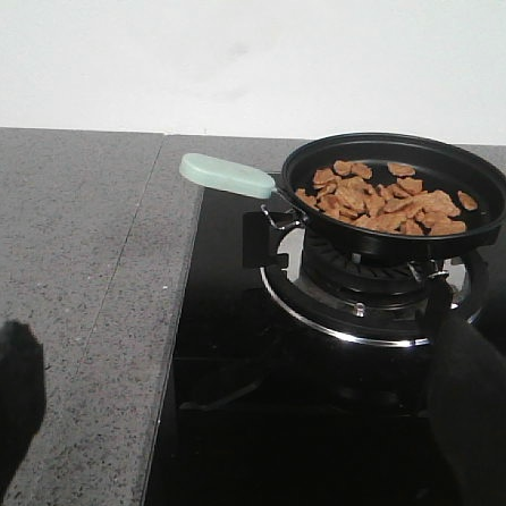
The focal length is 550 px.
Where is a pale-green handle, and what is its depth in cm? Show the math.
Pixel: (205, 170)
Opposite edges: (181, 164), (274, 188)
Size in the image = sqrt((274 - 181)^2 + (188 - 164)^2) = 96 px
True size: about 6.2 cm
Depth = focal length * true size / size in the image = 550 * 6.2 / 96 = 35.5 cm
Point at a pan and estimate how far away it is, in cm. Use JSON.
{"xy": [450, 169], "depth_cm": 44.6}
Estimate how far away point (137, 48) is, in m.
0.623
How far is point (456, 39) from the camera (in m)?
0.610
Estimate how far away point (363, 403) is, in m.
0.347
